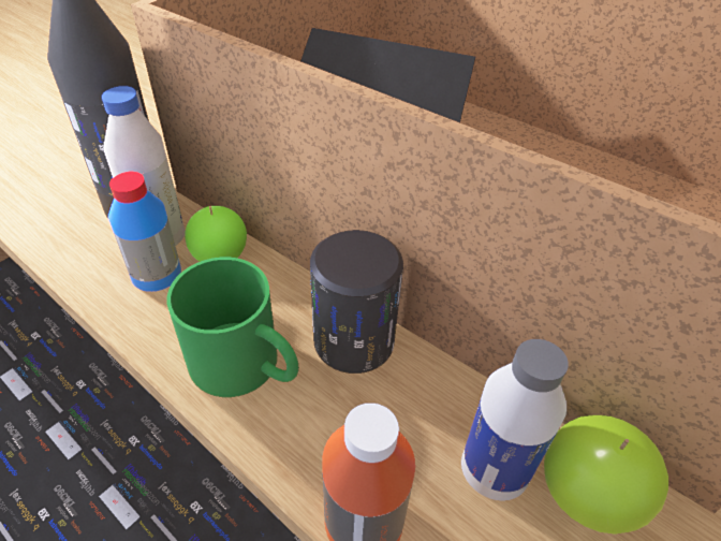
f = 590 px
How far into the scene is the mug at (x=222, y=307), counting from the camera? (Unit: cm) Reply in plain English. -> Approximately 52.9 cm.
How far does the camera sit from the can at (x=355, y=300)? (Unit: cm) Reply in plain English. -> Depth: 44.3 cm.
Depth ordering question: point (x=453, y=39) in front of the bottle at (x=140, y=151) relative to the camera? (Y/N) -> N
Find the depth of point (x=500, y=359). (Unit: cm) Reply in plain English. -> Around 49.5 cm.
